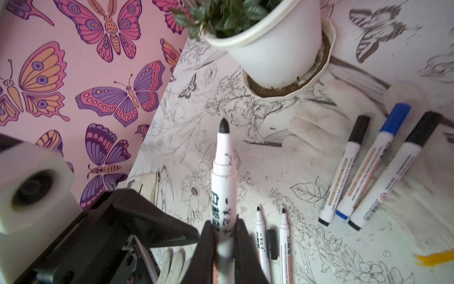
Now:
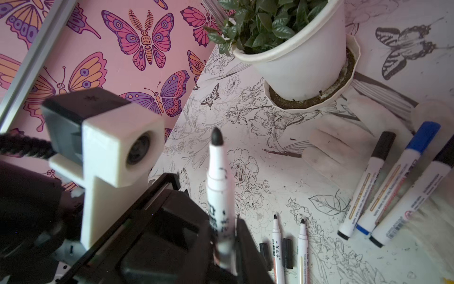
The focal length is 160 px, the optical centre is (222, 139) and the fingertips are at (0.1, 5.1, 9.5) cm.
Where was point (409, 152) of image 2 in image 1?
[383, 135]
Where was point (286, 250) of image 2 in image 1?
[270, 241]
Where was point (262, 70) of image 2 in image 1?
[237, 56]
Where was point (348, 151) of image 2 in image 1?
[326, 137]
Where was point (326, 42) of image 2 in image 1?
[300, 23]
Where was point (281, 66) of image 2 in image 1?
[256, 51]
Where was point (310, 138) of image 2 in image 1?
[289, 126]
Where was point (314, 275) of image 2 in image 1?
[298, 262]
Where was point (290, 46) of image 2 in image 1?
[263, 27]
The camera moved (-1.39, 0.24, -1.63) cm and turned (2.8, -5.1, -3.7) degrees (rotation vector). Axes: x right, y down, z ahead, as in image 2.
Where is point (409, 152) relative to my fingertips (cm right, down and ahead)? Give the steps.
Match in image 1: (383, 135)
Lens distortion: small
With the camera's turn undone = (383, 135) rotated by (-2.8, 5.1, 3.7) degrees = (415, 155)
Shift in x = 415 - 409 = 6 px, too small to triangulate
Depth by eye ≈ 18.1 cm
Right of the camera = (x - centre x) × depth / focal length = (409 - 222) × 18.1 / 160 = 21.2 cm
Down from the camera = (y - centre y) × depth / focal length = (152 - 139) × 18.1 / 160 = 1.5 cm
Offset = (right, down, depth) - fingertips = (21.2, 1.5, 18.1) - (0.1, 5.1, 9.5) = (21.1, -3.6, 8.6) cm
Is that point where the fingertips would close? no
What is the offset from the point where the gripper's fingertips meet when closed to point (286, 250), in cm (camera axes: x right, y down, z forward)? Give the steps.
Match in image 1: (270, 241)
Lens distortion: small
With the camera's turn undone = (270, 241) rotated by (-2.8, 5.1, 3.7) degrees = (280, 259)
Shift in y = 259 - 250 = 9 px, too small to triangulate
Depth by eye ≈ 23.5 cm
Right of the camera ≈ 9.4 cm
Down from the camera ≈ 15.2 cm
Offset = (right, down, depth) - fingertips = (9.4, 15.2, 23.5) - (0.1, 5.1, 9.5) = (9.3, 10.1, 14.0) cm
Is that point where the fingertips would close? no
